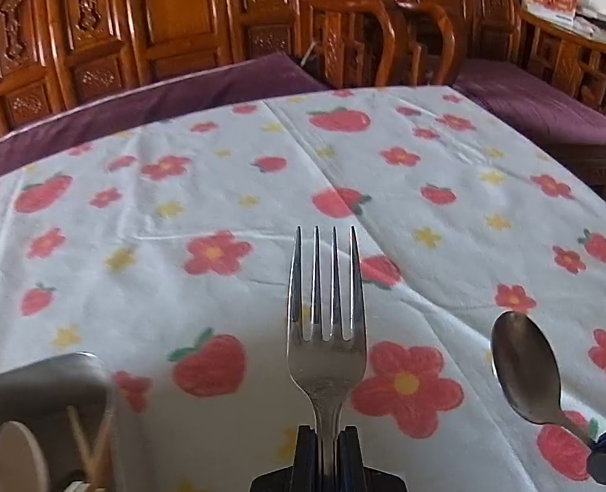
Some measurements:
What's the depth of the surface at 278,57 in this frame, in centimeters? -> about 109.7 centimeters
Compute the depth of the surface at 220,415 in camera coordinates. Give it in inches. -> about 9.1 inches
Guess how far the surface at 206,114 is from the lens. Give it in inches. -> about 22.3 inches
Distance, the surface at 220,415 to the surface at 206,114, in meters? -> about 0.449 meters
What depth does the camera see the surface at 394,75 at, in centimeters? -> about 72.1 centimeters
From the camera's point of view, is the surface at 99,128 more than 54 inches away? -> no
